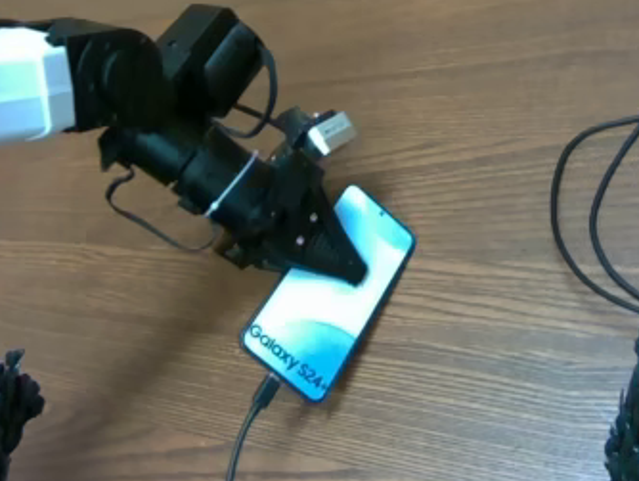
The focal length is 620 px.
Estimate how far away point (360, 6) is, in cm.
73.5
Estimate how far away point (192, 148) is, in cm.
42.4
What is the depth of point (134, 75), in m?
0.377
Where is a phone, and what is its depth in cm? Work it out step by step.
Position in the image: (316, 315)
Endpoints: (277, 373), (391, 214)
Apparent span = √((391 - 277)² + (373 - 214)²) = 196 px
Actual span ≈ 15.4 cm
Depth = focal length · actual span / apparent span = 620 · 15.4 / 196 = 48.7 cm
